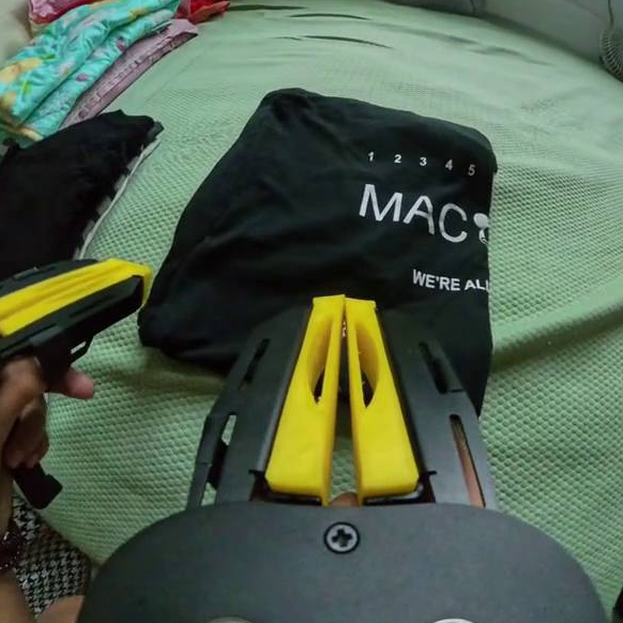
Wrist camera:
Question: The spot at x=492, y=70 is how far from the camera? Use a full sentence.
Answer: The z-distance from the camera to the spot at x=492, y=70 is 434 mm.

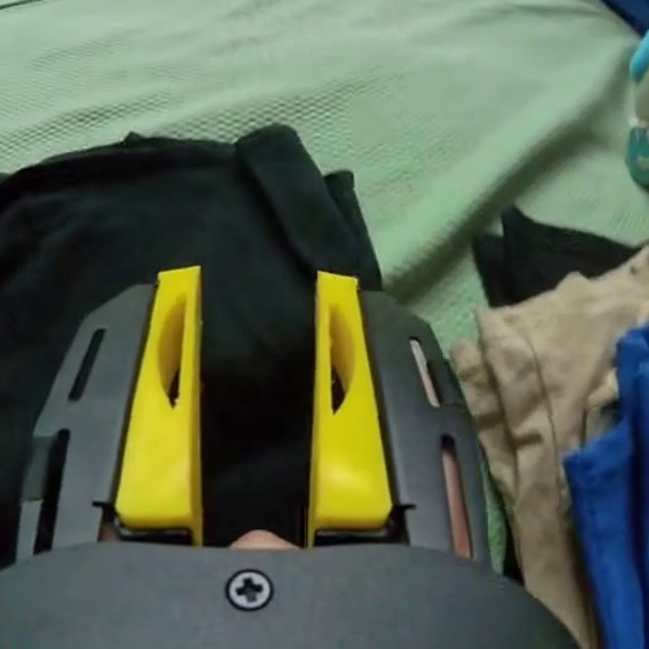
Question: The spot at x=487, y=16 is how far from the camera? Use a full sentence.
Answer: The z-distance from the camera to the spot at x=487, y=16 is 458 mm.

